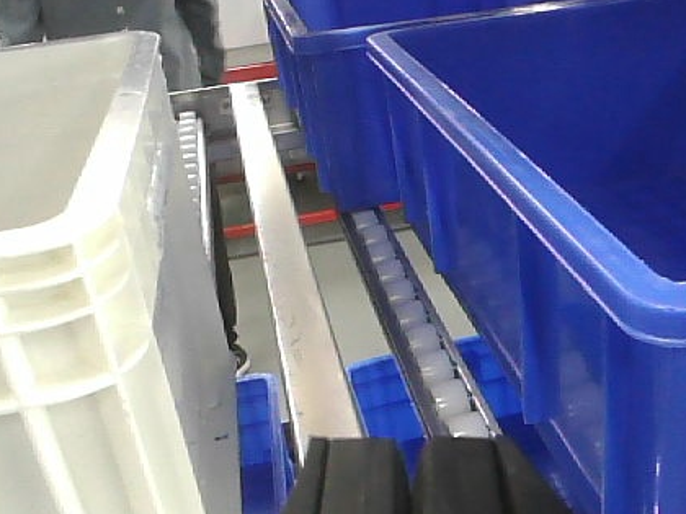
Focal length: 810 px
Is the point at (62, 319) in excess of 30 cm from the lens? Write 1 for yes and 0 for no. 0
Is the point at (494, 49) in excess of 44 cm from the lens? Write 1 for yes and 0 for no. 1
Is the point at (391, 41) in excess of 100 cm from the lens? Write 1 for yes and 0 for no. 0
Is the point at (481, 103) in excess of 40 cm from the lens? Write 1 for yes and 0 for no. 1
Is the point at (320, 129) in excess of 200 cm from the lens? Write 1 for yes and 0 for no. 0
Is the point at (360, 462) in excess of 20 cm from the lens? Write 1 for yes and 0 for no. 0
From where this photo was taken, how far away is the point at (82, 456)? I'd say 25.6 cm.
